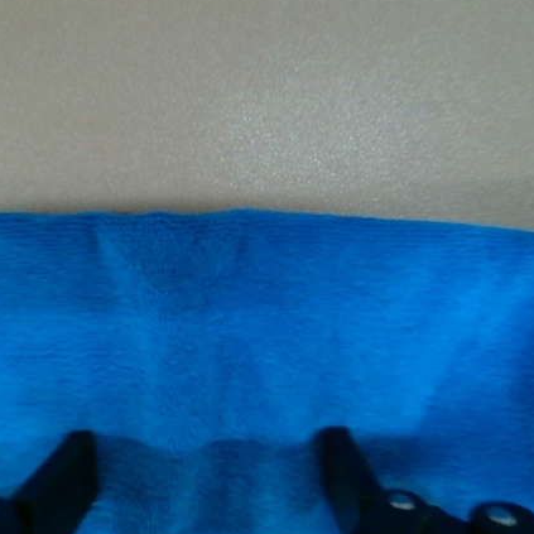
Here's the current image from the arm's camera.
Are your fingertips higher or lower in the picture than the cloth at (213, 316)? Lower
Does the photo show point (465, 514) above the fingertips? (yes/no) No
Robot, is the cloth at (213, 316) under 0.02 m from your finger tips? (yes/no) No
